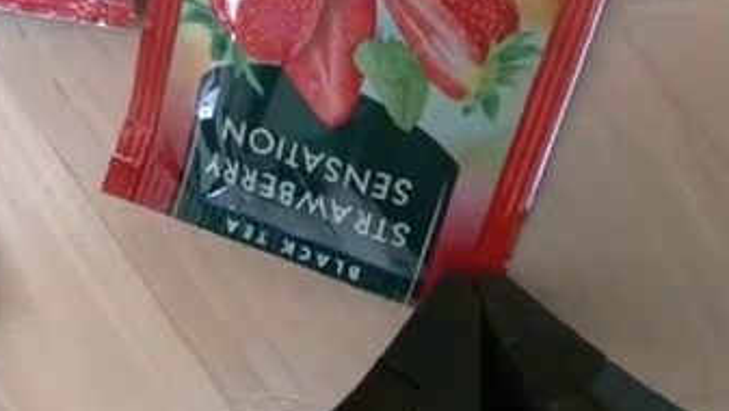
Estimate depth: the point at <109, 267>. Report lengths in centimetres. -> 13.3 centimetres.
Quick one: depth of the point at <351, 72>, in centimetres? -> 10.7 centimetres.
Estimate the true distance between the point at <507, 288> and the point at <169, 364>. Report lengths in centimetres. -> 6.7 centimetres.
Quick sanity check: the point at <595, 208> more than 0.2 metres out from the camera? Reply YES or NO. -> NO.
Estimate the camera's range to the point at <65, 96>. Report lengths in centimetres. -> 13.0 centimetres.
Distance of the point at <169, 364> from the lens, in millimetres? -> 131 millimetres.
